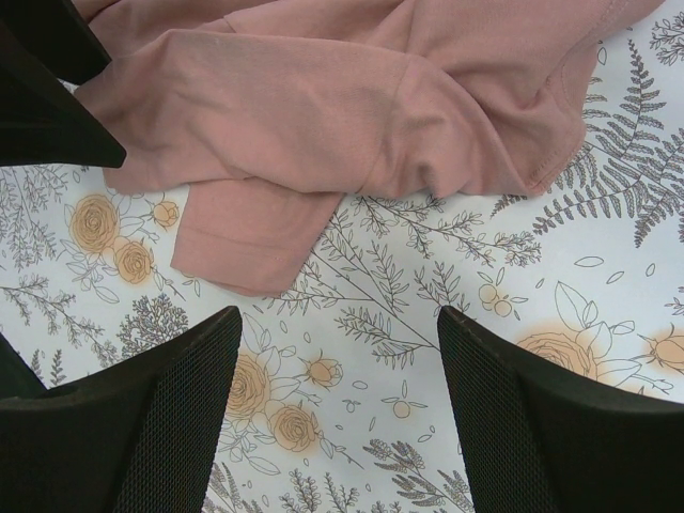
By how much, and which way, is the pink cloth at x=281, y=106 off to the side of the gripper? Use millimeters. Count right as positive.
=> -30
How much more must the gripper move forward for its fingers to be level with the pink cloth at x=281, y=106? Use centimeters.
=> 11.7
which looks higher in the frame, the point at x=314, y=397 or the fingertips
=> the fingertips
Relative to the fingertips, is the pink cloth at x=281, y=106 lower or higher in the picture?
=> higher
